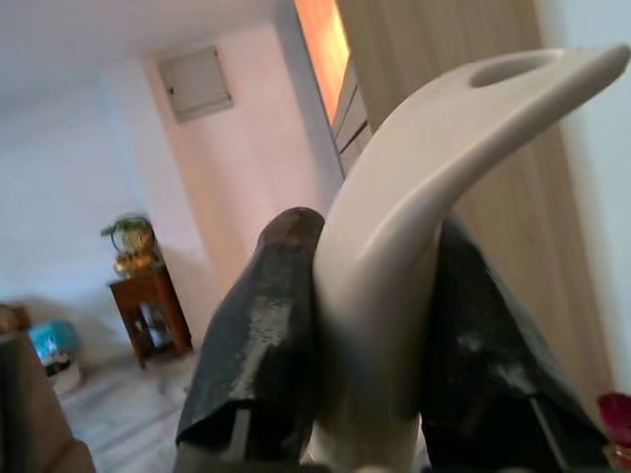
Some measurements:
[request] How far into the scene is the point at 533,21, counting from the camera? Give it in inches. Roughly is fine. Reply in plain English.
[reply] It's 35 inches away.
[request] How far does the point at 335,437 lie from the point of view of this shot? Give it in inches. Roughly is fine. Reply in plain English.
[reply] Estimated at 3 inches.
[request] Measured from the camera, is the point at 343,410 farther than the point at 560,173? (Y/N)
[reply] N
